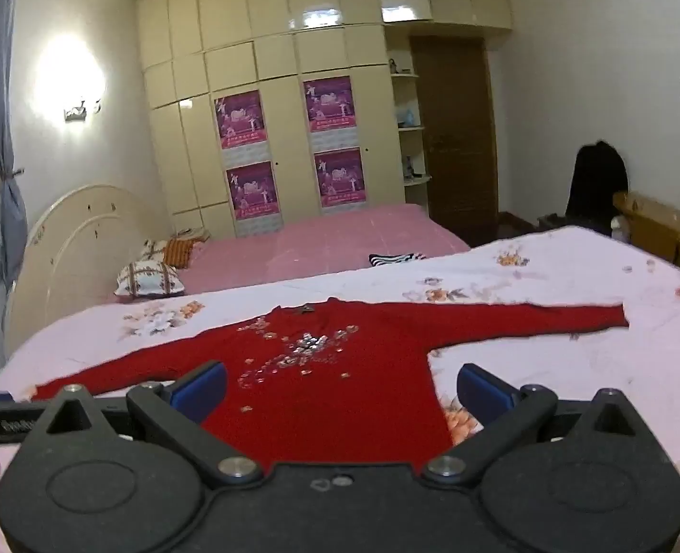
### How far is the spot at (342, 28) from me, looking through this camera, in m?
The spot at (342, 28) sits 2.23 m from the camera.

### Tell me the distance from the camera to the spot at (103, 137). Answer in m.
The estimated depth of the spot at (103, 137) from the camera is 1.77 m.

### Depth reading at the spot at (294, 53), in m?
The distance from the camera to the spot at (294, 53) is 2.30 m.

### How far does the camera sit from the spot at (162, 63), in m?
The spot at (162, 63) is at a depth of 2.20 m.

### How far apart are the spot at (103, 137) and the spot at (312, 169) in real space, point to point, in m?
The distance separating the spot at (103, 137) and the spot at (312, 169) is roughly 1.62 m.

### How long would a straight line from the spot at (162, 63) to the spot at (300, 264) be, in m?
The distance from the spot at (162, 63) to the spot at (300, 264) is 2.23 m.

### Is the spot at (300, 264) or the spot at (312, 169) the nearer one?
Of the spot at (300, 264) and the spot at (312, 169), the lower depth value goes to the spot at (300, 264).

